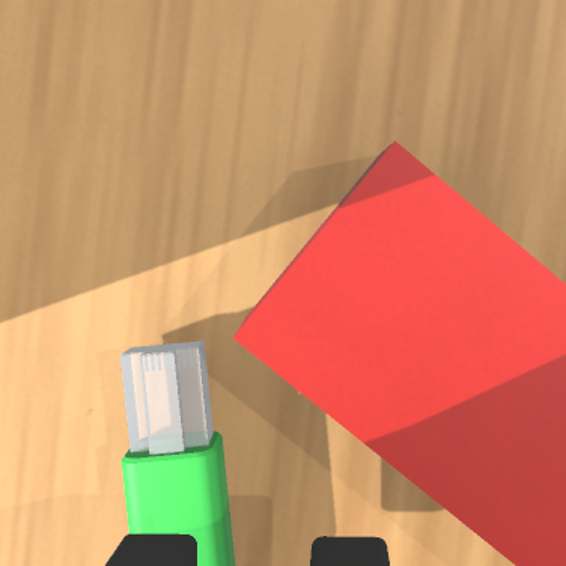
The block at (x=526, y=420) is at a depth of 0.107 m.
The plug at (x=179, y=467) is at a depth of 0.119 m.
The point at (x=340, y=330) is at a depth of 0.106 m.
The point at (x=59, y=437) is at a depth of 0.133 m.
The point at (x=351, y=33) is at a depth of 0.126 m.
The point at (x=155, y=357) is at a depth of 0.119 m.
